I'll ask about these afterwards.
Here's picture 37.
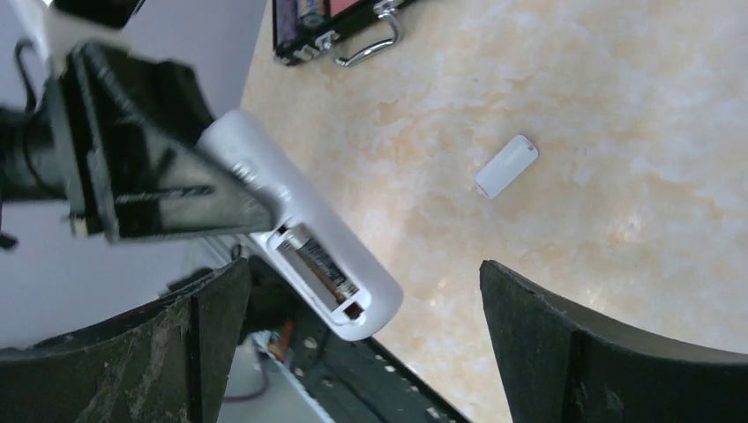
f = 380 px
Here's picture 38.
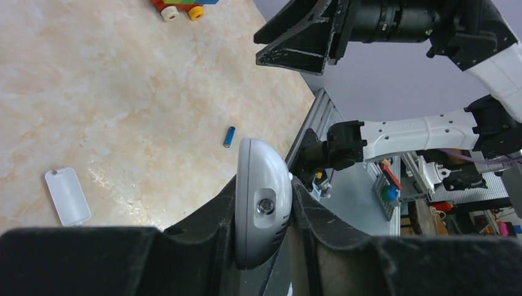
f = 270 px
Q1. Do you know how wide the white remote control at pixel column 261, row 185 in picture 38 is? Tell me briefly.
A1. It's about 1.9 centimetres across.

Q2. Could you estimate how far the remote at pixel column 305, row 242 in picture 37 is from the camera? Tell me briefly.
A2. Roughly 19.7 centimetres.

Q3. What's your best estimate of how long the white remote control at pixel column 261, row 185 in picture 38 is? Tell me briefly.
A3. Roughly 4.2 centimetres.

